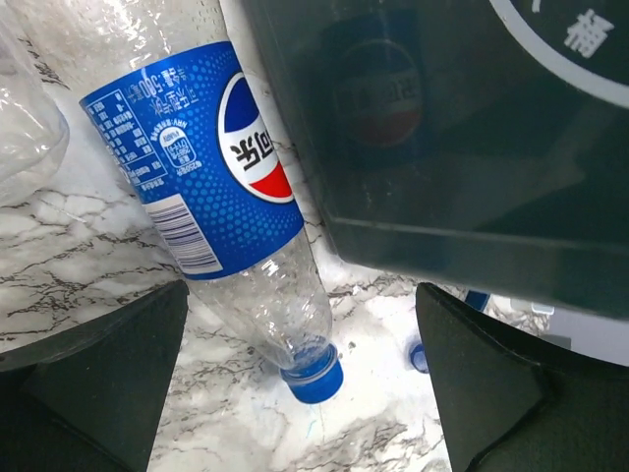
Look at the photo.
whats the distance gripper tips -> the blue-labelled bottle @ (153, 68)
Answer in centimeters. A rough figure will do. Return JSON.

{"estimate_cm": 9}

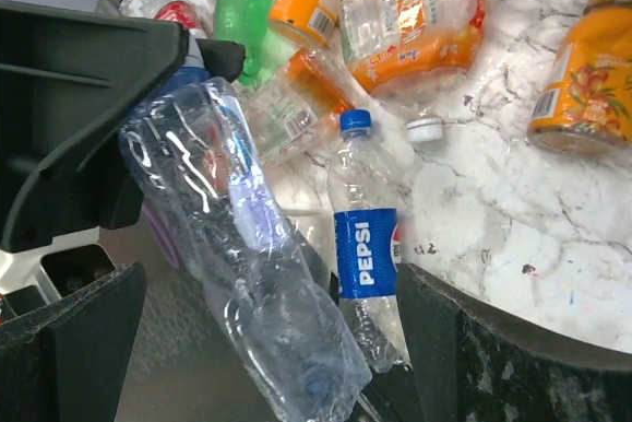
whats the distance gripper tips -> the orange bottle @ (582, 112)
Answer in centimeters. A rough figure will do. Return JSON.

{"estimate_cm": 25}

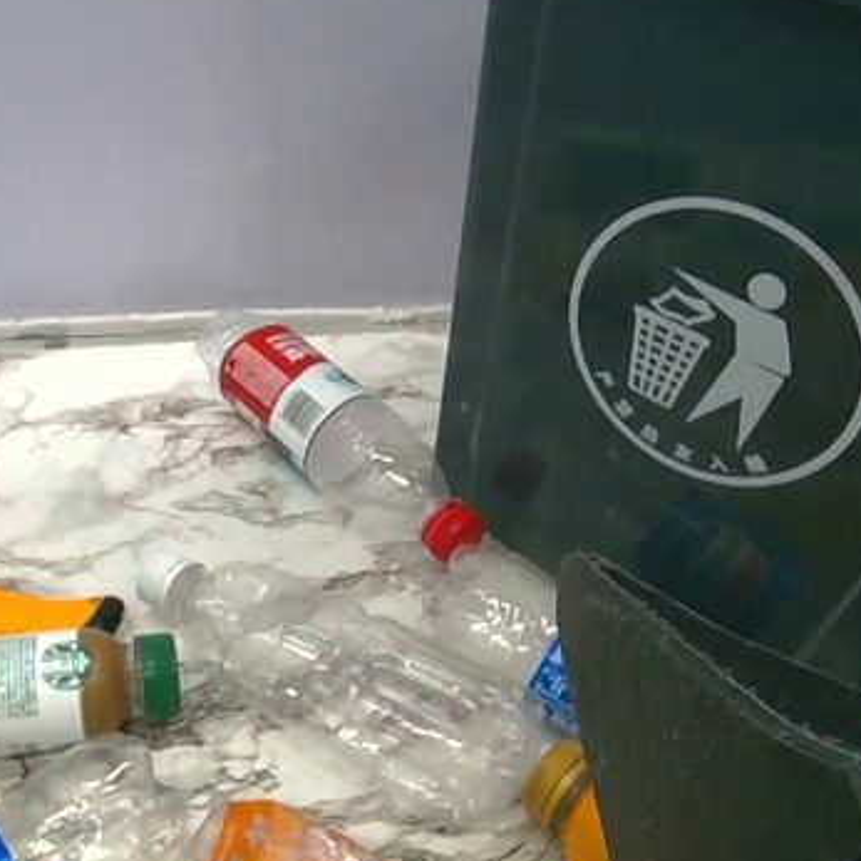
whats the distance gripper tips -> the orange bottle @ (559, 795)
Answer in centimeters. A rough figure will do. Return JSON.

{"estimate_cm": 32}

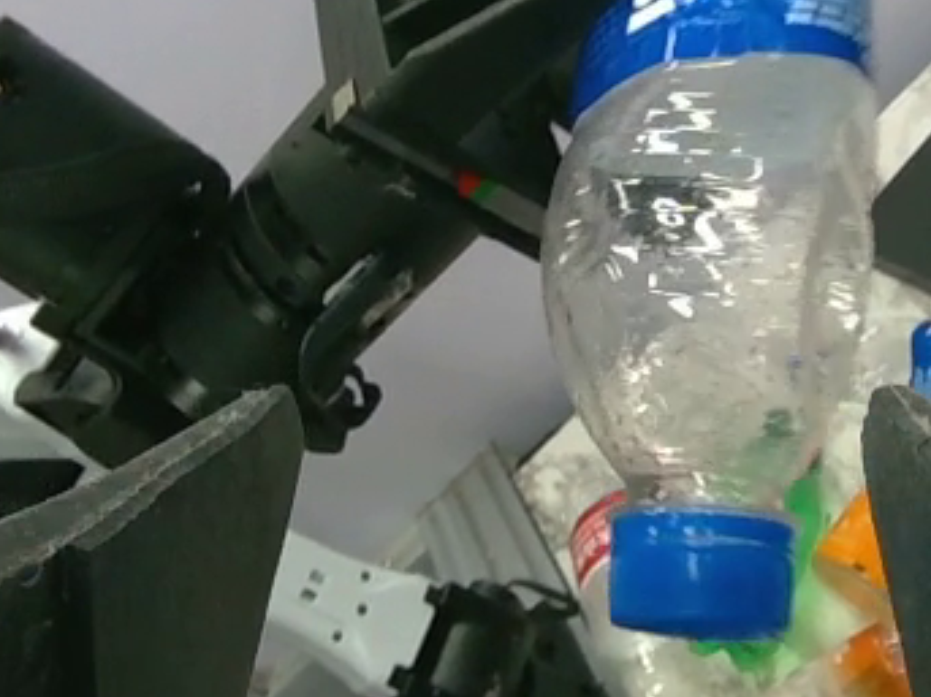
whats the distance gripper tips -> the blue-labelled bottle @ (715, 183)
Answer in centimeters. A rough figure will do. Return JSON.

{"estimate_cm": 5}

